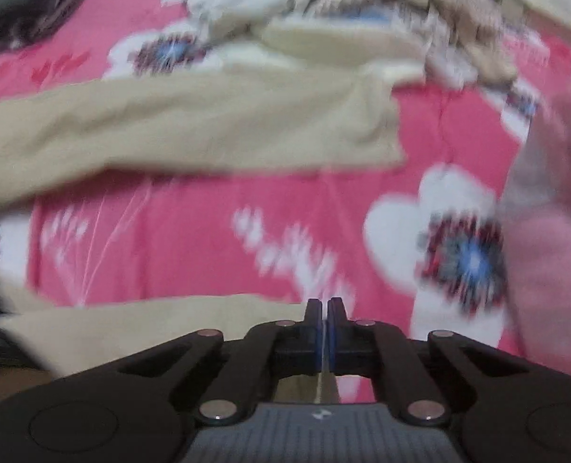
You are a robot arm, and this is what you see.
I need to know which of the surface at (89, 185) and the surface at (33, 287) is farther from the camera.
the surface at (89, 185)
Please identify which of the surface at (515, 411) and the surface at (238, 30) is nearest the camera.
the surface at (515, 411)
how far away is the surface at (266, 20) from the camera in this shot
0.422 metres
